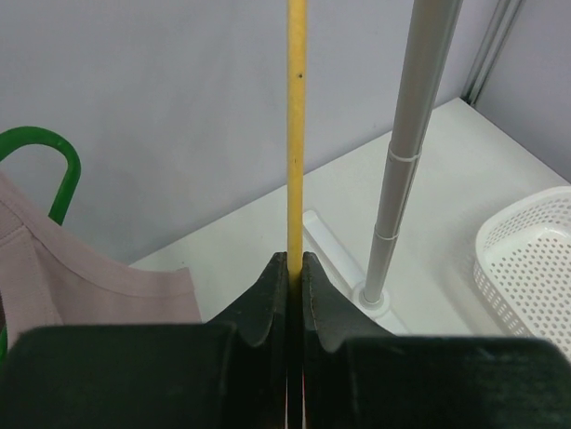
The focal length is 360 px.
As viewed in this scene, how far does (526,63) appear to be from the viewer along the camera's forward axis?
0.67 metres

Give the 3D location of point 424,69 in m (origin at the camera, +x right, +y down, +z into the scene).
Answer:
(0.067, -0.070, 0.172)

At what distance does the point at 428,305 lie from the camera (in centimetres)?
55.1

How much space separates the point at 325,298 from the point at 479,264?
474 mm

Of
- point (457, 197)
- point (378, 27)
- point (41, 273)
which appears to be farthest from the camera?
point (457, 197)

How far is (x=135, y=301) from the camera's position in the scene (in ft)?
1.04

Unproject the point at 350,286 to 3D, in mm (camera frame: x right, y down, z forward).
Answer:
(101, 111, 563)

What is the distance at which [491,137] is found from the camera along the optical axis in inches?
28.28

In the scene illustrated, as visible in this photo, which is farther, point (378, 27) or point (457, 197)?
point (457, 197)

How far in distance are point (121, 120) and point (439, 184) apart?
0.54 meters

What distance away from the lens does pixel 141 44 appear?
0.39 metres

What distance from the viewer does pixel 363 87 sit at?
621 millimetres

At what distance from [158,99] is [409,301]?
1.501 feet

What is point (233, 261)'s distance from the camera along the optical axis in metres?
0.62

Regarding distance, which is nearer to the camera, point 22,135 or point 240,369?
point 240,369

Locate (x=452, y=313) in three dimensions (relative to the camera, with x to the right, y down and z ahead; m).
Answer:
(0.253, 0.149, 0.541)

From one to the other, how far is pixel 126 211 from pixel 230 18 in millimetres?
318

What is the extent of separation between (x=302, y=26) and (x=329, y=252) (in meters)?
0.51

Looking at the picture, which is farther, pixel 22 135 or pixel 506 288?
pixel 506 288

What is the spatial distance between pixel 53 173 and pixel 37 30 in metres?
0.18

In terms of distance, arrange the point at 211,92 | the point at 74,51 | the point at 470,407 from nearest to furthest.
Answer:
the point at 470,407 → the point at 74,51 → the point at 211,92

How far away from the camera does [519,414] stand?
0.094 ft

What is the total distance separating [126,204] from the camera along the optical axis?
54.7cm
